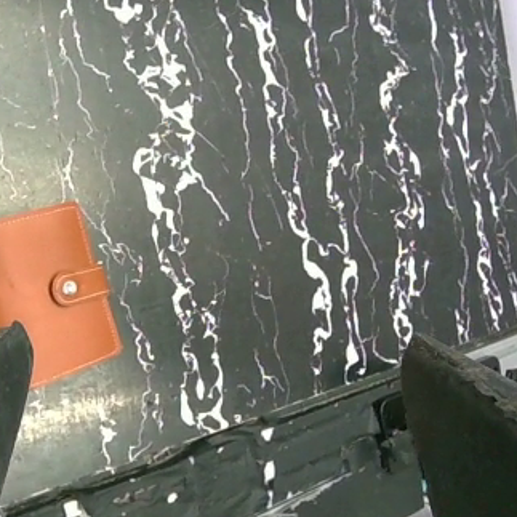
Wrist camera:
what sideways move puts the gripper in line with the wallet at <31, 271>?
My estimate is 0.114 m left.

By how much should the gripper move forward to bring its tips level with the wallet at <31, 271>?
Roughly 0.159 m ahead of the tips.

